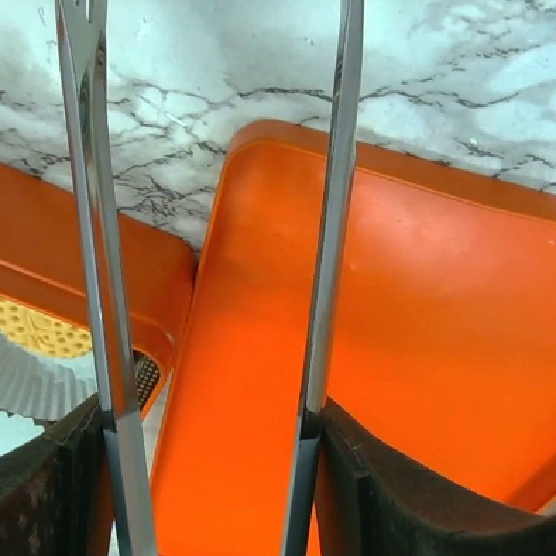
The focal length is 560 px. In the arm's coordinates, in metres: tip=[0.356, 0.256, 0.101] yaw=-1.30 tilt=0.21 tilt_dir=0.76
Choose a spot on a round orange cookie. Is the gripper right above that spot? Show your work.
Round orange cookie: pixel (34, 330)
Where the gripper would land: (244, 248)
Error right in the picture ~ -0.086 m
Error up in the picture ~ -0.034 m
Picture right, in the arm's axes = (cos(yaw), sin(yaw)) = (cos(-1.30), sin(-1.30)) = (0.267, -0.964)
Picture up, in the arm's axes = (-sin(yaw), cos(yaw)) = (0.964, 0.267)
Move = error right * picture right + error up * picture up = -0.086 * (0.267, -0.964) + (-0.034) * (0.964, 0.267) = (-0.056, 0.074) m
Goal = tip + move = (0.356, 0.256) + (-0.056, 0.074) = (0.300, 0.330) m
Length of the move = sqrt((-0.056)**2 + 0.074**2) = 0.093 m
Lined up (within 0.02 m)? 0.093 >= 0.02, so no
